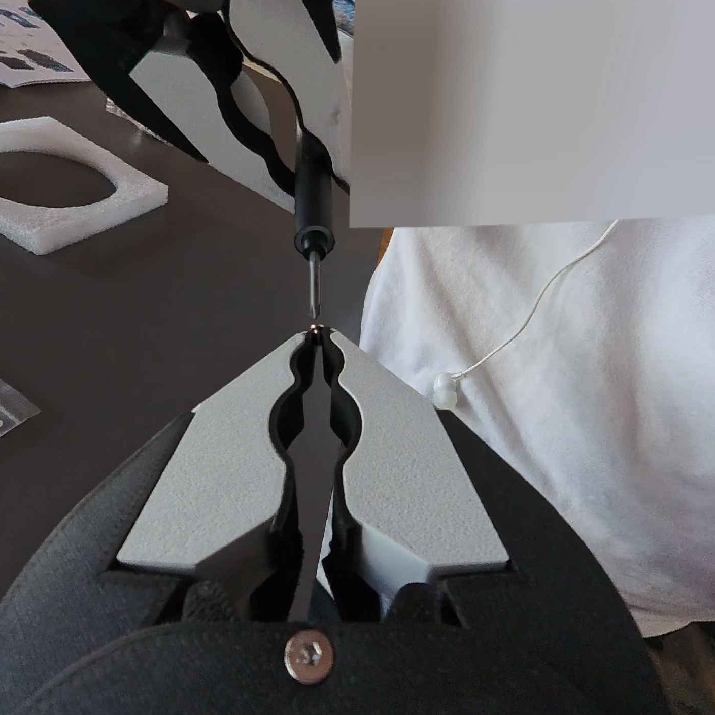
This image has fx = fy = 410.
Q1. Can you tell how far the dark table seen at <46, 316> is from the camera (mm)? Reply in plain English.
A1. The camera sees the dark table seen at <46, 316> at a depth of 206 mm.

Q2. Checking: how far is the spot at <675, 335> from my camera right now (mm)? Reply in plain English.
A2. In this image, the depth of the spot at <675, 335> is roughly 176 mm.

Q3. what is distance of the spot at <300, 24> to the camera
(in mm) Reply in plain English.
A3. The spot at <300, 24> has a depth from the camera of 141 mm.

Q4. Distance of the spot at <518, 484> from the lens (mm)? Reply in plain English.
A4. The camera sees the spot at <518, 484> at a depth of 80 mm.

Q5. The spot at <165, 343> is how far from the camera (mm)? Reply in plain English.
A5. The spot at <165, 343> has a depth from the camera of 228 mm.

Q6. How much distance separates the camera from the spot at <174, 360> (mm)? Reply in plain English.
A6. The spot at <174, 360> is at a depth of 224 mm.

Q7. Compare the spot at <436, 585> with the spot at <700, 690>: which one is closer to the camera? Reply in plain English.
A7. Of the spot at <436, 585> and the spot at <700, 690>, nearest the camera position is the spot at <436, 585>.

